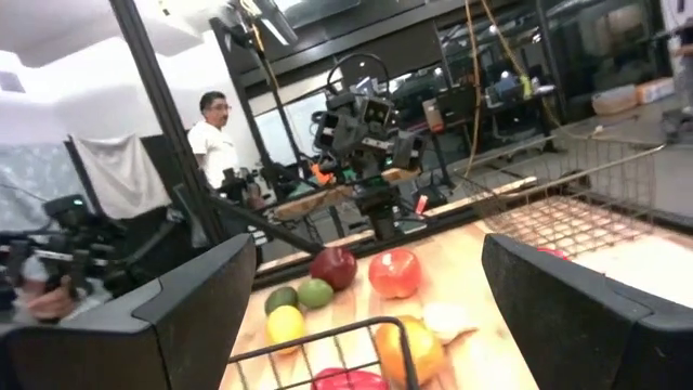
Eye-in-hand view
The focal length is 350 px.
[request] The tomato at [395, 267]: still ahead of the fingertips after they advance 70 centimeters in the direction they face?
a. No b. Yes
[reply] a.
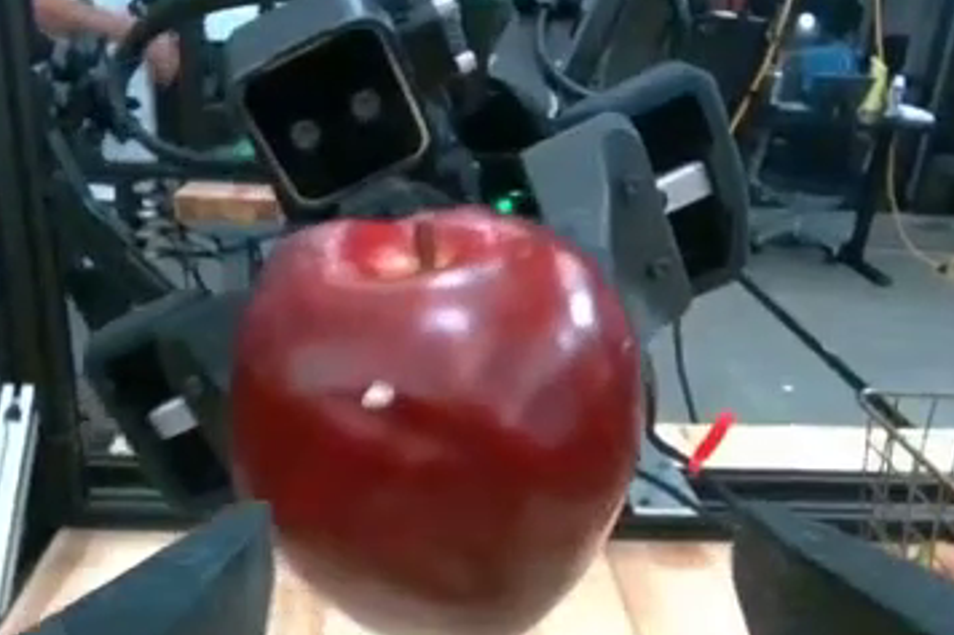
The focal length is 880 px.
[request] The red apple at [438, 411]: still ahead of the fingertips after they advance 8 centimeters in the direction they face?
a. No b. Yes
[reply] a.
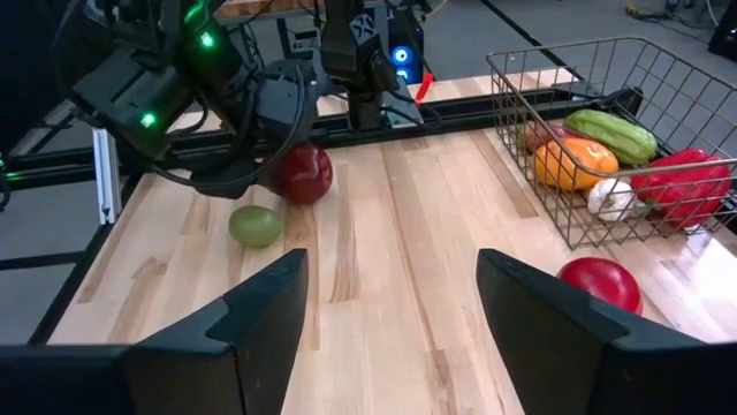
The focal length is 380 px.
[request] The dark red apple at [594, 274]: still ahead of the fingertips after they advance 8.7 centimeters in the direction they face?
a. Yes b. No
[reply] a.
